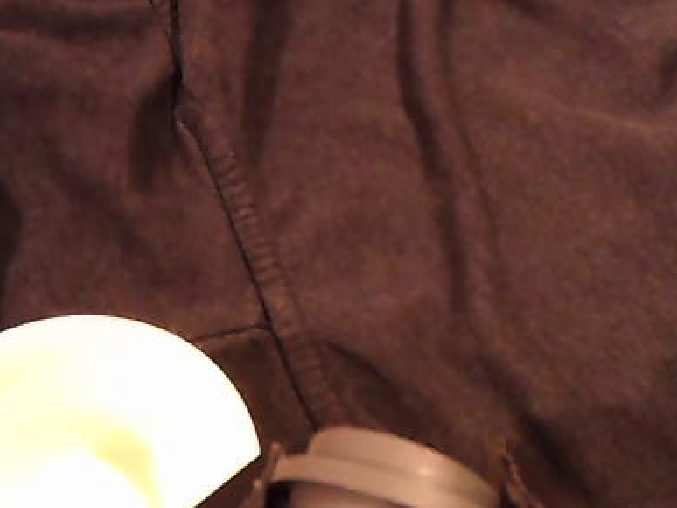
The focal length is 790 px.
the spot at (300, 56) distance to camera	325 mm
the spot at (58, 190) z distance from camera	279 mm
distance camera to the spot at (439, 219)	304 mm
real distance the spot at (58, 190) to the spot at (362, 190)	110 mm
